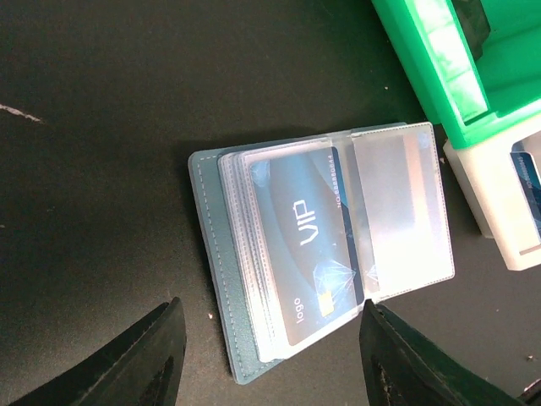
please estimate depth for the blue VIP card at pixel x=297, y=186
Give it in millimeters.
155 millimeters
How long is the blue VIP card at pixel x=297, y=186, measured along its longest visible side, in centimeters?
8.4 centimeters
